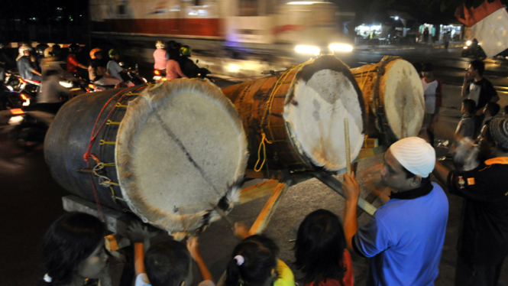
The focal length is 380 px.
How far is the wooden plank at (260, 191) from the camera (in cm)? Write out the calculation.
Opposite edges: (239, 197), (277, 184)
Actual size: about 32.0 cm
Size in the image = sqrt((277 - 239)^2 + (197 - 184)^2) = 40 px
Depth = focal length * actual size / size in the image = 380 * 32.0 / 40 = 304.0 cm
